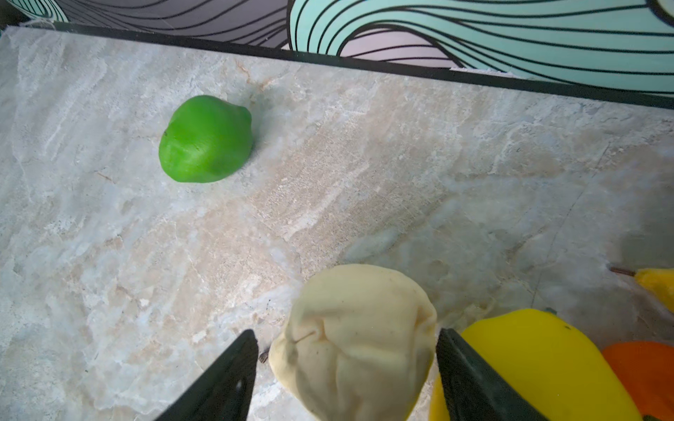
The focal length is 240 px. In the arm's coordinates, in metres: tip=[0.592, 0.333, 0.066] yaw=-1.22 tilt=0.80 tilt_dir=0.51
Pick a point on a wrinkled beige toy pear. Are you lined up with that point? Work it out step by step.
Wrinkled beige toy pear: pixel (358, 313)
Spot straight below the gripper: (344, 343)
Gap right in the picture ≈ 0.006 m
Gap up in the picture ≈ 0.011 m
Picture right, in the arm's axes = (cos(yaw), sin(yaw)) = (cos(-1.22), sin(-1.22)) = (0.344, -0.939)
Picture up, in the arm's axes = (-sin(yaw), cos(yaw)) = (0.939, 0.344)
Move = gap right · picture right + gap up · picture up = 0.006 · (0.344, -0.939) + 0.011 · (0.939, 0.344) = (0.012, -0.002) m
New position = tip + move = (0.592, 0.333) + (0.012, -0.002) = (0.604, 0.331) m
Length of the move = √(0.012² + (-0.002)²) = 0.012 m
Lined up (within 0.02 m)? 0.012 < 0.02, so yes
